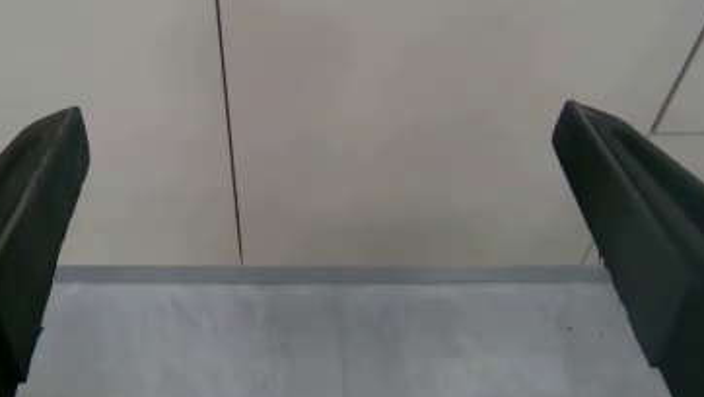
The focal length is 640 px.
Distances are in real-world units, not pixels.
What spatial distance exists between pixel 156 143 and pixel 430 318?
1.464 feet

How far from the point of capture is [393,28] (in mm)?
532

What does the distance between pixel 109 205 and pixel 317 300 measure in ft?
1.06

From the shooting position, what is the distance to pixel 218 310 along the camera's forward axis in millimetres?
844

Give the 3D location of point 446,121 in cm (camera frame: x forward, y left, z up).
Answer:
(61.8, -8.7, 7.4)

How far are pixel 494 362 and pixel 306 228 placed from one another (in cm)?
30.3

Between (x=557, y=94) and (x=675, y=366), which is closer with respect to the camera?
(x=675, y=366)

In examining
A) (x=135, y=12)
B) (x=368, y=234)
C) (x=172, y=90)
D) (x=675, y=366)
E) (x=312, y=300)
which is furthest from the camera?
(x=312, y=300)

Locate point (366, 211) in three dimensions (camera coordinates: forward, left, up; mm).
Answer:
(710, -13, -12)

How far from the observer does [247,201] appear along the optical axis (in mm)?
682

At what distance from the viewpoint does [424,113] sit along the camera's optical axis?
609 mm

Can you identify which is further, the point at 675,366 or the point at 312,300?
the point at 312,300

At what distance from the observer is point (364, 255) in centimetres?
77.4

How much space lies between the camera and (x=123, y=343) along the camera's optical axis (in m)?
0.80

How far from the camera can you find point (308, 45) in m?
0.54

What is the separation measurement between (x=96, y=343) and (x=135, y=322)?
0.06 meters

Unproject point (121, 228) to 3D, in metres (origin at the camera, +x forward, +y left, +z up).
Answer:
(0.693, 0.258, -0.033)

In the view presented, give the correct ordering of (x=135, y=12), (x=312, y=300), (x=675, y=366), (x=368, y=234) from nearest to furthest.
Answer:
1. (x=675, y=366)
2. (x=135, y=12)
3. (x=368, y=234)
4. (x=312, y=300)

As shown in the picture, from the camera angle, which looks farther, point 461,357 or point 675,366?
point 461,357

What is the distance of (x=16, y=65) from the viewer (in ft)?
1.68

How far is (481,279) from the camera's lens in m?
0.90

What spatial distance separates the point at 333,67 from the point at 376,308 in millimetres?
410

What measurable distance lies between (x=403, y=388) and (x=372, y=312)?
0.11m
